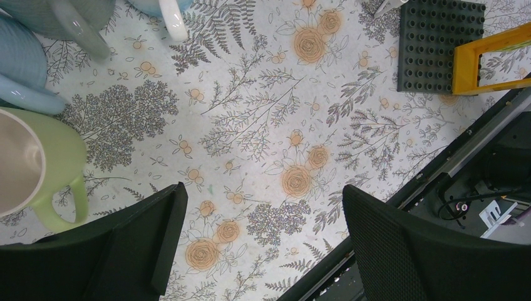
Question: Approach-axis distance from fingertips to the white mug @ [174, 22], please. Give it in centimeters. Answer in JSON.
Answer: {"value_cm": 15.3}

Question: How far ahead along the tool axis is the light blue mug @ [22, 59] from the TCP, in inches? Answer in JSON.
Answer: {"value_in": 5.4}

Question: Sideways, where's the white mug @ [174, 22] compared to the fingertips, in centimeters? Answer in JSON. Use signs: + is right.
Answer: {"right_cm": -7.8}

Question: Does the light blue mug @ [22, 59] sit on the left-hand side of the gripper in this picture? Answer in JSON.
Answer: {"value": true}

